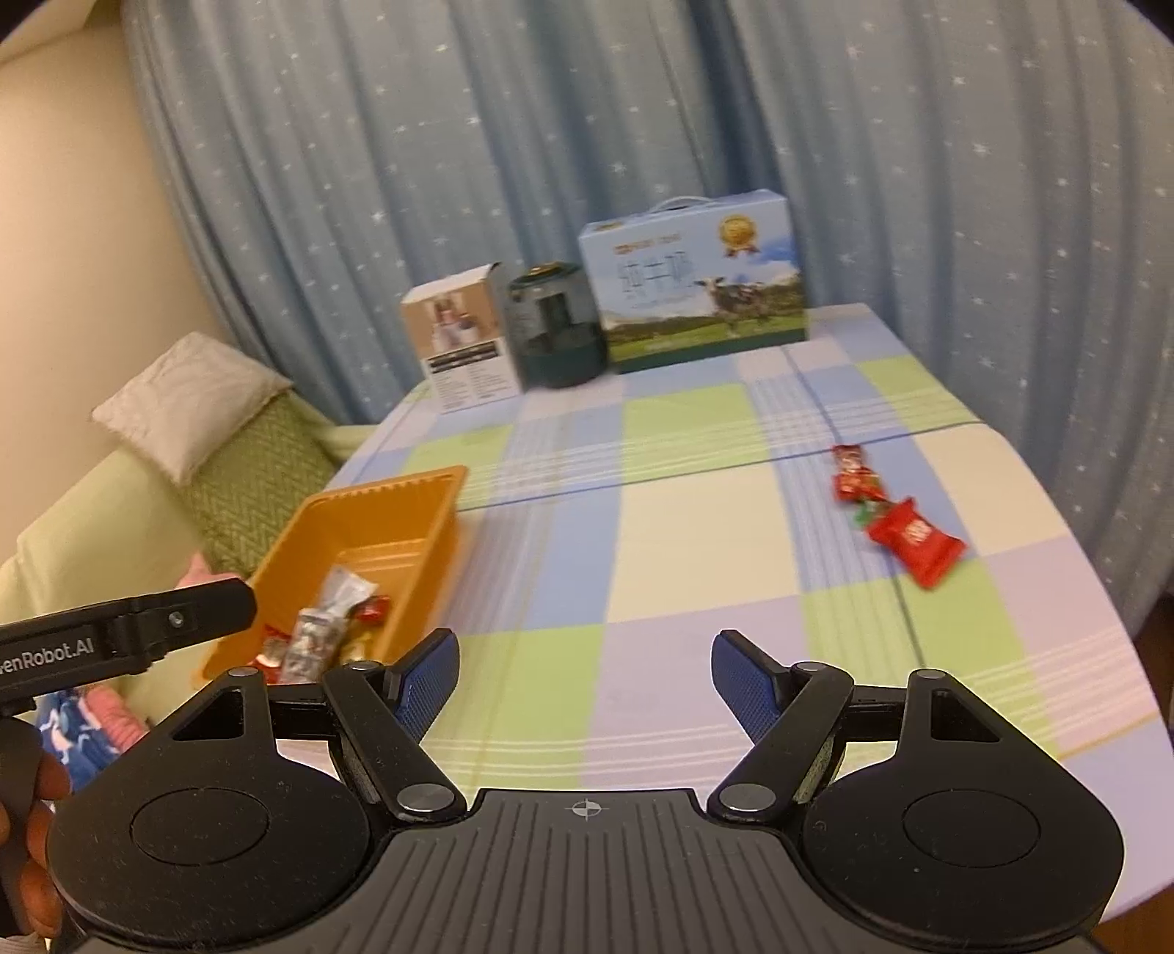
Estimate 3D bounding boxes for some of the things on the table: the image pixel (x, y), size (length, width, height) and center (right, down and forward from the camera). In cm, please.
1. red snack packet: [927, 552]; [6.4, 4.5, 3.0]; [24.3, 4.7, 35.3] cm

